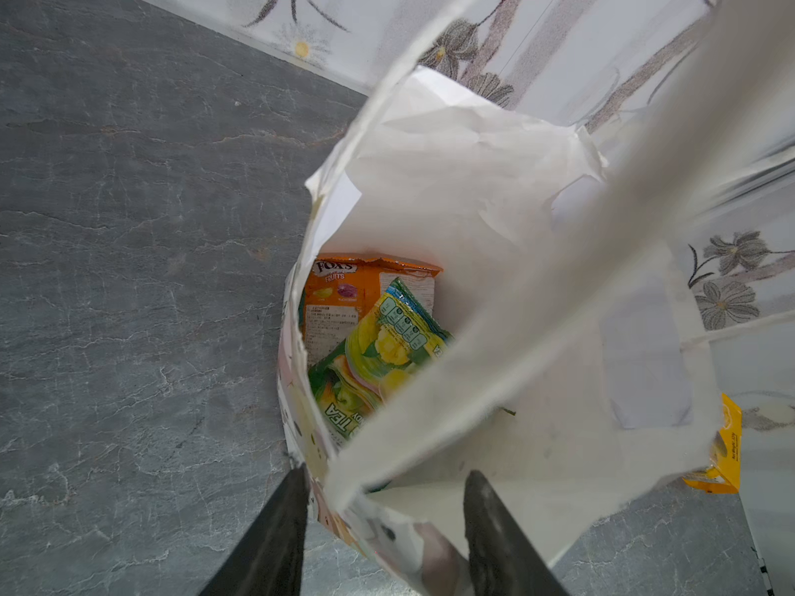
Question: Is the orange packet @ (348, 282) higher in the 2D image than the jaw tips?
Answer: yes

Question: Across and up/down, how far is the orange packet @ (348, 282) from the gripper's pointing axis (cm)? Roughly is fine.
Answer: left 3, then down 4

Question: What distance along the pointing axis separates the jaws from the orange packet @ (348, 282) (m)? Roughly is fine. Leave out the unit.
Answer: 0.21

